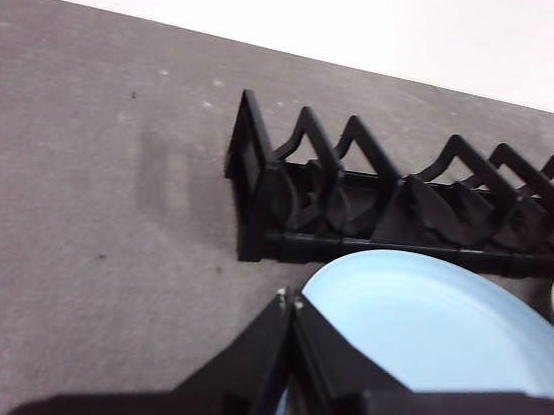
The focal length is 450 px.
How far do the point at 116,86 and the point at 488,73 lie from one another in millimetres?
687

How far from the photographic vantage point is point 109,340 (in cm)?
24.1

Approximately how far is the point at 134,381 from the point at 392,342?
0.160 m

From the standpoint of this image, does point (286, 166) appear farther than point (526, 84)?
No

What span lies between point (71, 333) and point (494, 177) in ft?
1.080

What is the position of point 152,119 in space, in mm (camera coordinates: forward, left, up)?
(445, 120, 85)

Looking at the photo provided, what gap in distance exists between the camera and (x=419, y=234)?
1.309 ft

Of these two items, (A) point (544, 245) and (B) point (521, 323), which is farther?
(A) point (544, 245)

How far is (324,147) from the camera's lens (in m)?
0.331

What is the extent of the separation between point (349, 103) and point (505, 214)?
329mm

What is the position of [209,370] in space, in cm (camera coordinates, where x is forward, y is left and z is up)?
(8.6, 1.3, -3.1)

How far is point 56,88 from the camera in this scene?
442mm

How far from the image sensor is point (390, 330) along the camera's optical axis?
30.2 centimetres

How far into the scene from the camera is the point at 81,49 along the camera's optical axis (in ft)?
1.746

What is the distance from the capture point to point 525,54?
33.09 inches

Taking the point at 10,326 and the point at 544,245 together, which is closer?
the point at 10,326

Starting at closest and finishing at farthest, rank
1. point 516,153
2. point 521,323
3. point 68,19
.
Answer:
point 521,323 → point 516,153 → point 68,19

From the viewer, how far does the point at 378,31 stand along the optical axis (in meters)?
0.766

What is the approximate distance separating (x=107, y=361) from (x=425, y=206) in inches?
11.86

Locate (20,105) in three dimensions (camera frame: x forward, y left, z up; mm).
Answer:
(399, 219, 87)

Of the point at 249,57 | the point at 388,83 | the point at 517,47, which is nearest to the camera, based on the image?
the point at 249,57

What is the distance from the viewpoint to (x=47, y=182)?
0.327 metres

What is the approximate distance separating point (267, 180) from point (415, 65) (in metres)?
0.635
